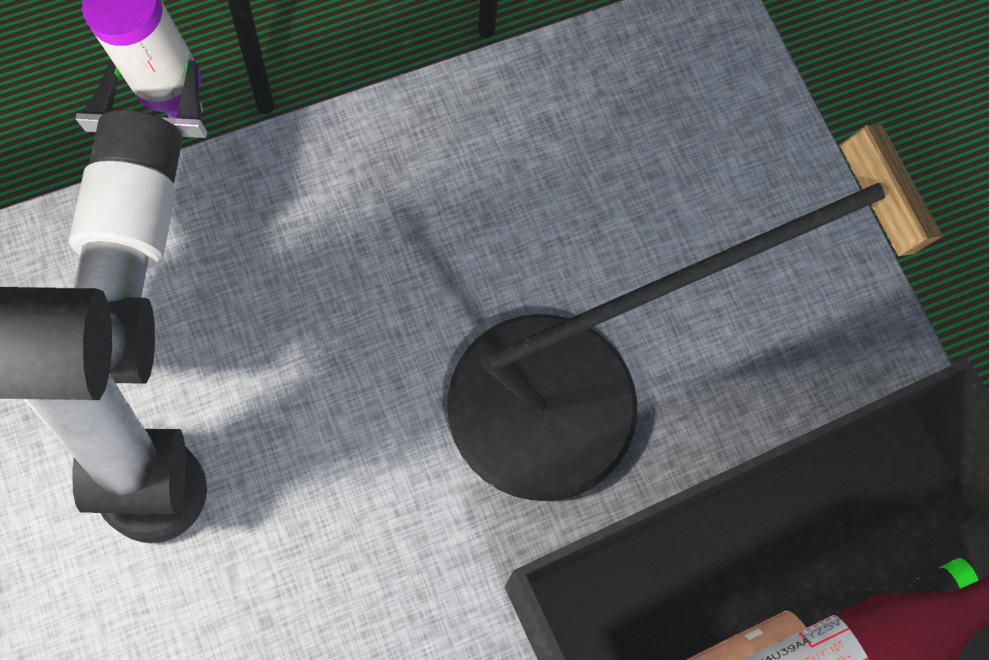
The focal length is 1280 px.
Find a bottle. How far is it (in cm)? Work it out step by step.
Location: (143, 49)
Opposite edges: (116, 67), (176, 27)
Size in pixels = √((176 − 116)² + (67 − 27)²) = 72 px
Actual size ≈ 5.6 cm
Depth = focal length × actual size / size in pixels = 1280 × 5.6 / 72 = 99.6 cm
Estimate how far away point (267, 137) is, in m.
1.176
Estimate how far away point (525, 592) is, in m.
0.947
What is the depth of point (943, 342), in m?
1.976
